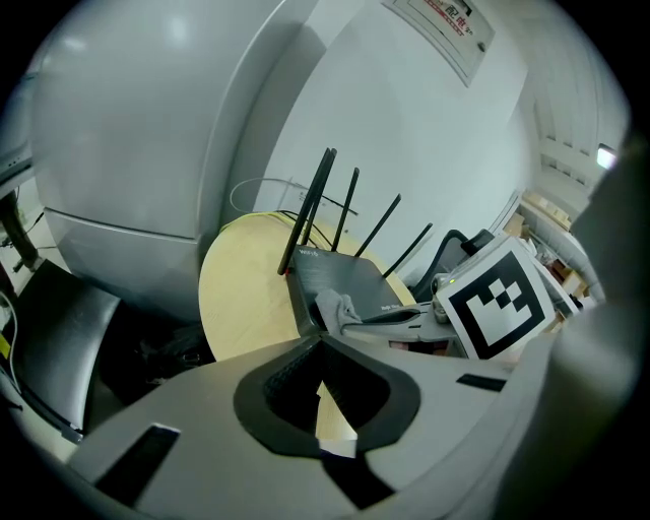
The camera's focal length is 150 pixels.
What's the depth to point (343,260)? (in cm) Answer in JSON. -> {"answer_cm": 34.3}
Of the cloth at (335,306) and point (445,337), is the latter farther from the camera? Answer in JSON. -> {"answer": false}
Check if the router at (350,276) is closer to camera than point (290,210). Answer in JSON. -> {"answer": true}
